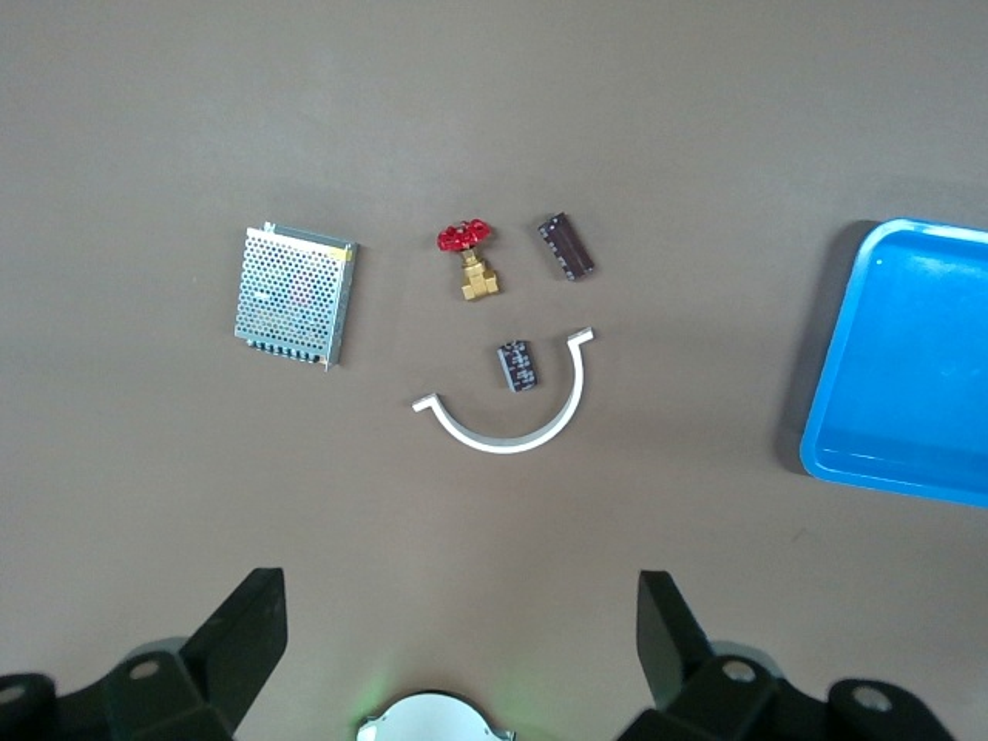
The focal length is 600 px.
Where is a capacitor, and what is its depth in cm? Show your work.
Position in the image: (521, 366)
Edge pixels: (510, 341), (526, 390)
Size in the image = sqrt((526 - 510)^2 + (390 - 341)^2) = 52 px
Real size: about 5.2 cm
Depth = focal length * real size / size in the image = 600 * 5.2 / 52 = 60.0 cm
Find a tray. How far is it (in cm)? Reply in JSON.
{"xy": [903, 363], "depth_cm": 60.5}
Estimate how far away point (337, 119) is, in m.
0.582
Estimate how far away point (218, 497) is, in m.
0.685
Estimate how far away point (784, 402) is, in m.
0.624
